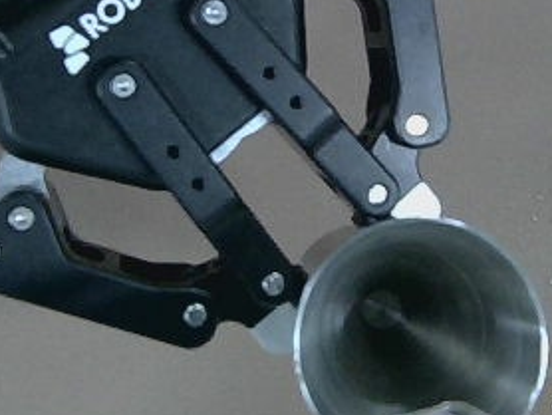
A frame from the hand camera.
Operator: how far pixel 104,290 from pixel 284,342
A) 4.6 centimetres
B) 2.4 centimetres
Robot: A
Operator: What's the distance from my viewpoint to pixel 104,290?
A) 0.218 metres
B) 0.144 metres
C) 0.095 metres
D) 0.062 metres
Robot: A
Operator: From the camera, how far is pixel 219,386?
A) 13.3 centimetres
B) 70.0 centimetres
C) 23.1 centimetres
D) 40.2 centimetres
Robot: D
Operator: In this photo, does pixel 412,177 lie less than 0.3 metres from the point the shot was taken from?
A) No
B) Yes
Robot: B
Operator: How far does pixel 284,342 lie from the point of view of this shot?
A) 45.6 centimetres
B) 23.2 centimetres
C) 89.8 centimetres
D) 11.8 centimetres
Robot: B
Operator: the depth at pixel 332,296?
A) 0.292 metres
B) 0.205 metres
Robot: B
